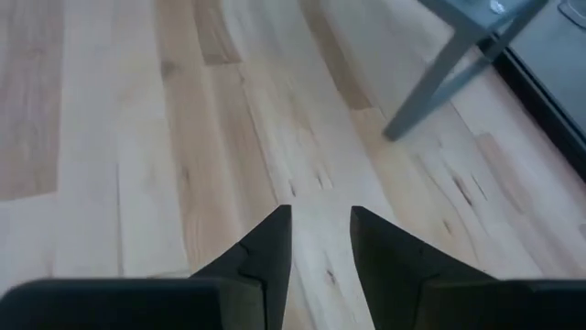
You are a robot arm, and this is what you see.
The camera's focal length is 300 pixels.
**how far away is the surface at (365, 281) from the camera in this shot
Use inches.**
Approximately 3.5 inches.

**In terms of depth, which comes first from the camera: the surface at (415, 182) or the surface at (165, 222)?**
The surface at (165, 222).

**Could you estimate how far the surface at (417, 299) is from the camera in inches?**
Approximately 2.4 inches.

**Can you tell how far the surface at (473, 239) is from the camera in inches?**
Approximately 10.4 inches.

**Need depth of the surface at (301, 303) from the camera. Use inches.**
Approximately 8.6 inches.

